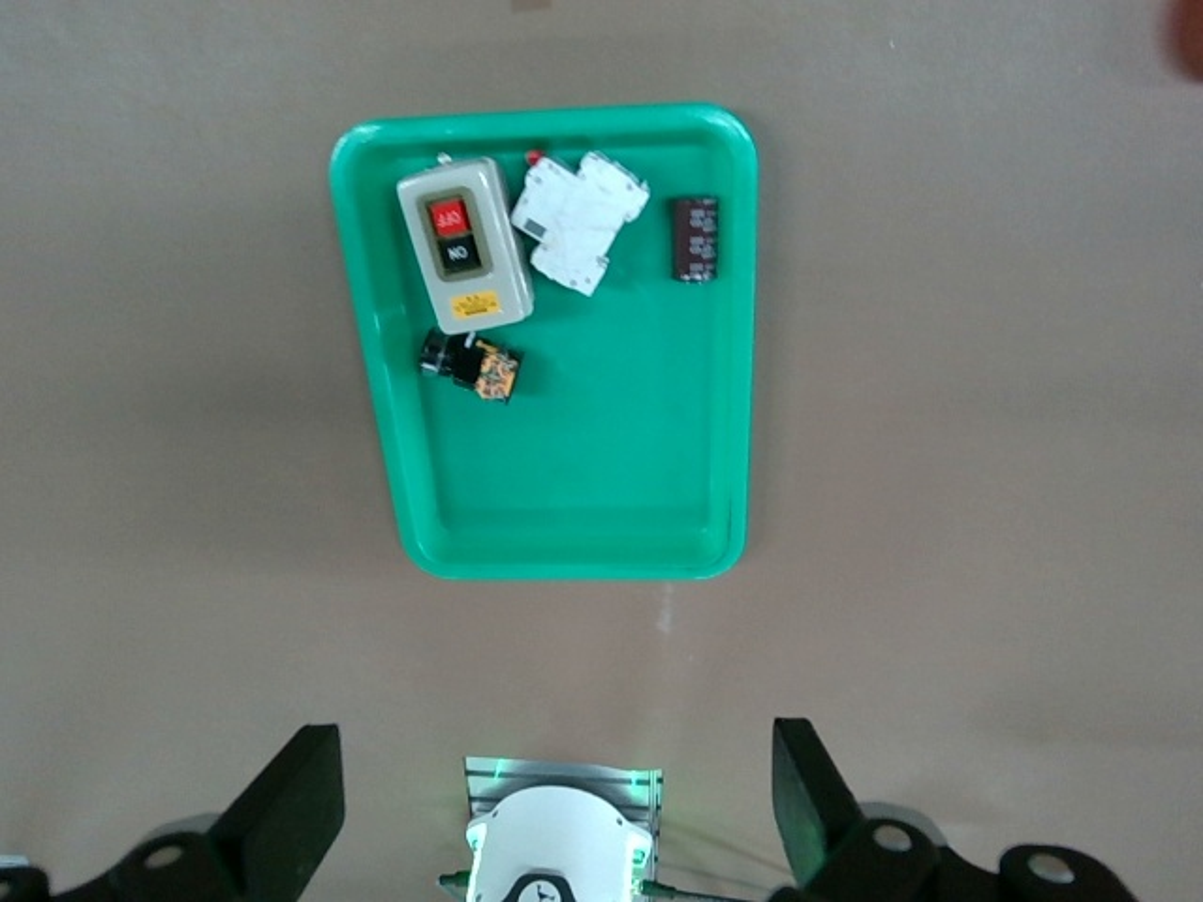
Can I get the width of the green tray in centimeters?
Around 26.3 cm, I'd say.
